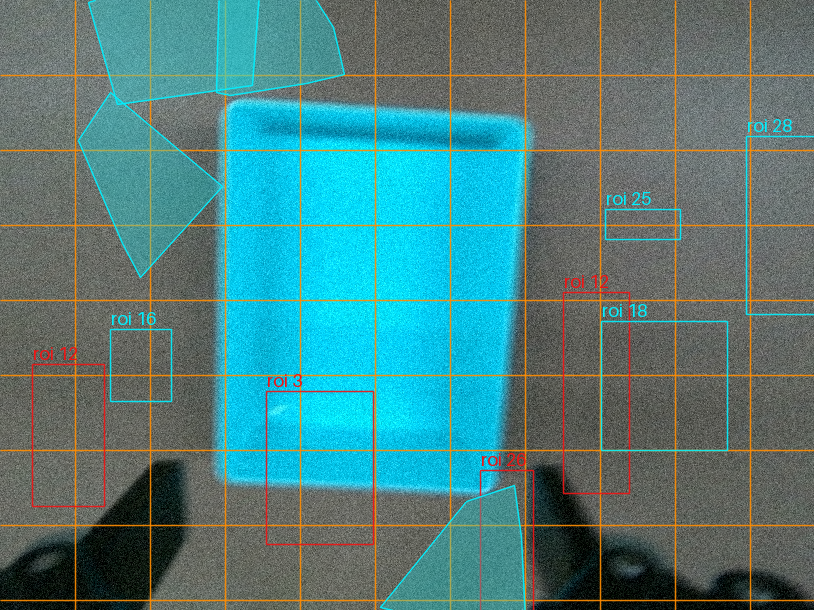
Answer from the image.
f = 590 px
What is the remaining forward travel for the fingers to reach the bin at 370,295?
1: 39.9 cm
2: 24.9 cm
1

